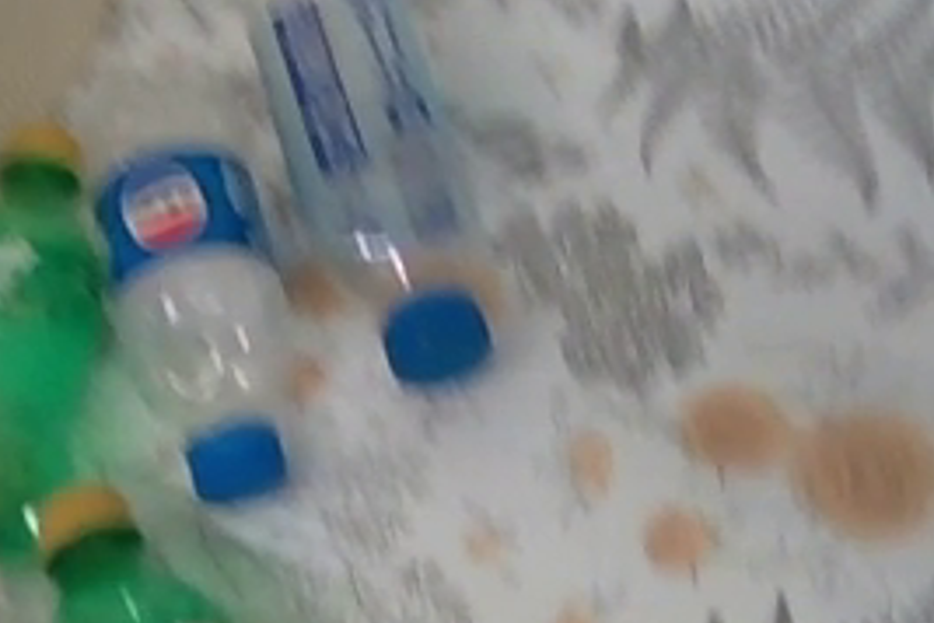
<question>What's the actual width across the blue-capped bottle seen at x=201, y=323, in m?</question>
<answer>0.054 meters</answer>
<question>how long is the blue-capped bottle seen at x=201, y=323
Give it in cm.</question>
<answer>11.7 centimeters</answer>
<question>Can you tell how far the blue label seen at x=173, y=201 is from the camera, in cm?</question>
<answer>44.4 centimeters</answer>
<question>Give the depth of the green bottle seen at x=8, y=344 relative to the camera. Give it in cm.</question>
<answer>45.1 centimeters</answer>
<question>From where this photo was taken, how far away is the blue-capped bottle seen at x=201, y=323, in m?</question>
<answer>0.435 meters</answer>
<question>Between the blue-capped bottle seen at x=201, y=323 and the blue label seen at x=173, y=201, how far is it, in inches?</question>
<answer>1.7 inches</answer>
